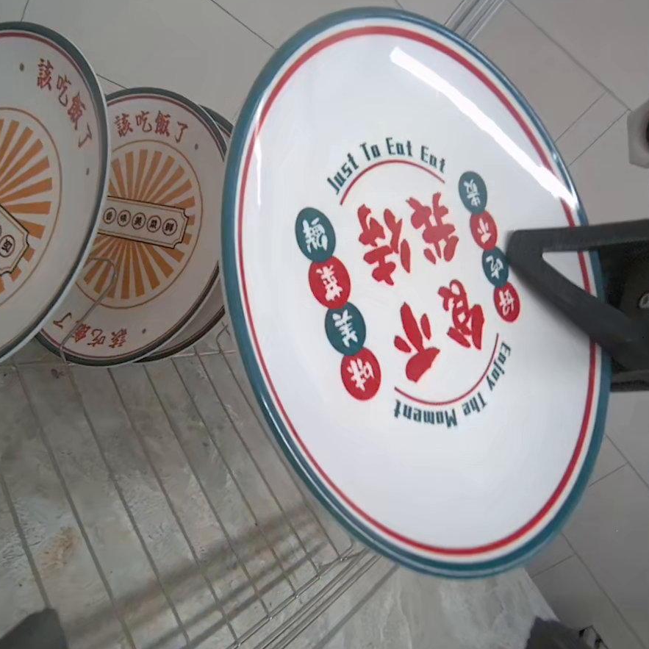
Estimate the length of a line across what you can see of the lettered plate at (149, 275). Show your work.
True size ≈ 17.1 cm
Edge pixels: (112, 363), (188, 101)
Size in pixels = √((188 - 112)² + (363 - 101)²) = 273 px
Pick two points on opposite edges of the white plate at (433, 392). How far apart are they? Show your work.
True size ≈ 19.5 cm
Edge pixels: (365, 9), (454, 575)
Size in pixels = √((454 - 365)² + (575 - 9)²) = 573 px
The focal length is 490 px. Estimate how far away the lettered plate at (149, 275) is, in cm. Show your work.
Depth = focal length × true size / size in pixels = 490 × 17.1 / 273 = 30.7 cm
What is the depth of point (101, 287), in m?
0.34
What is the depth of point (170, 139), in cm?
33.8
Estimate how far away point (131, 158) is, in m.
0.35
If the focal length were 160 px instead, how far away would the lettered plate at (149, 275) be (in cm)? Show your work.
Depth = focal length × true size / size in pixels = 160 × 17.1 / 273 = 10.0 cm
